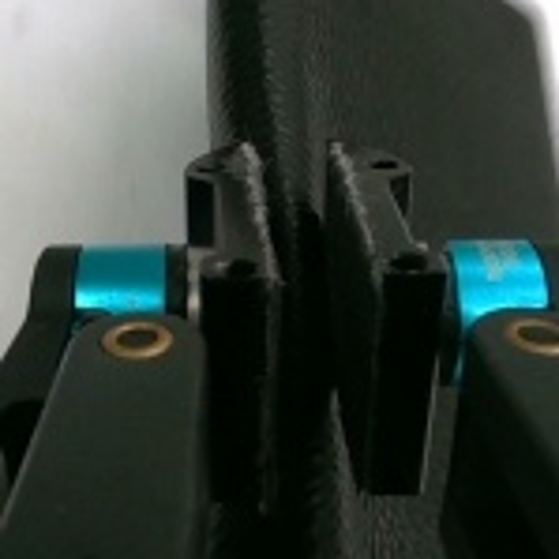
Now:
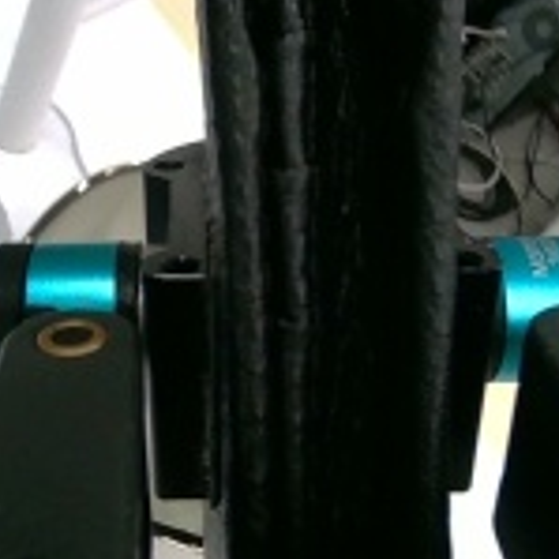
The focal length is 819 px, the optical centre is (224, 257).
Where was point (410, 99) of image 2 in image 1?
moved
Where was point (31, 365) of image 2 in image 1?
on the gripper
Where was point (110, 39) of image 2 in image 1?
out of view
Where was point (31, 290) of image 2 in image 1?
on the gripper
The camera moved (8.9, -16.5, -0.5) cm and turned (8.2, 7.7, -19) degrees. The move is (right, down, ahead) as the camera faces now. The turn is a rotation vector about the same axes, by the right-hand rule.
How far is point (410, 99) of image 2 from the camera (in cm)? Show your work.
Same point in image 1: it moved, so can't triangulate
Estimated depth: about 7.0 cm
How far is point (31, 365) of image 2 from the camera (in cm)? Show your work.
Same point in image 1: it moves with the camera, so can't triangulate
Estimated depth: about 7.3 cm
